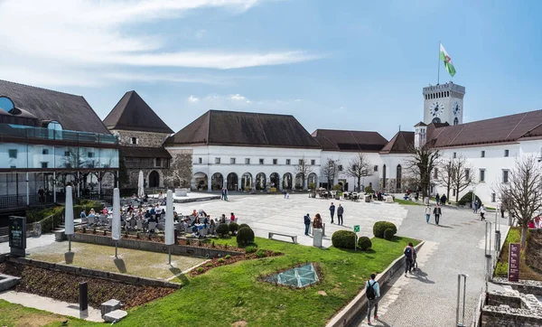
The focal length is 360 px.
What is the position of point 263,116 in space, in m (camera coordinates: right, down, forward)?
(-1.27, -7.68, 59.22)

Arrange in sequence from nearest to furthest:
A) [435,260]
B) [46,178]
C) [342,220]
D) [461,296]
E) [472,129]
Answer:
1. [461,296]
2. [435,260]
3. [342,220]
4. [46,178]
5. [472,129]

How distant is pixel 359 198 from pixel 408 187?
1660cm

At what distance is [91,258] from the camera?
16891 mm

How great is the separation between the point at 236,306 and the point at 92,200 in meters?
21.3

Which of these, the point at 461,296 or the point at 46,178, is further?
the point at 46,178

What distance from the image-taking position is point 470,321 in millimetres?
11188

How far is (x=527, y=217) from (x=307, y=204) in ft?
64.9

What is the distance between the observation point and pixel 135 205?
3092 centimetres

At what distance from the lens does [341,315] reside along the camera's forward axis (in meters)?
10.6

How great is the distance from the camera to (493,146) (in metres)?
43.3

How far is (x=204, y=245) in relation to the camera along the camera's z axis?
18.1 metres

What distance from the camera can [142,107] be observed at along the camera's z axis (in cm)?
5453

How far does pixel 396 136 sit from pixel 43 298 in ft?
182

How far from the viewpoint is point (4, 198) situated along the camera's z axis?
24.0 metres

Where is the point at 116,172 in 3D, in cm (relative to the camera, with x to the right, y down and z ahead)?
(-1442, 80, 3338)

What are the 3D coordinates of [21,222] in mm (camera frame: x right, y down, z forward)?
(-12073, 2860, 17328)

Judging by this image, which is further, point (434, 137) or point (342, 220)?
point (434, 137)

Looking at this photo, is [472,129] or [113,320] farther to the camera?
[472,129]

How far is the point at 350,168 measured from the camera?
2424 inches

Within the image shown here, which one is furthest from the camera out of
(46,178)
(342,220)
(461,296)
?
(46,178)

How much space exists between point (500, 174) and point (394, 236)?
91.3ft

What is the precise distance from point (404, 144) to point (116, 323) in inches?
2186
